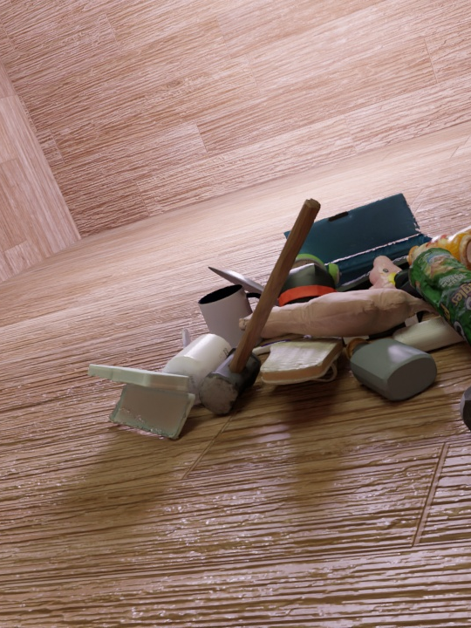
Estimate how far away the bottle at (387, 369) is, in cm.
100.4
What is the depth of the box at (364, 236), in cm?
136.4
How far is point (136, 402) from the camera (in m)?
1.083
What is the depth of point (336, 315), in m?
1.107
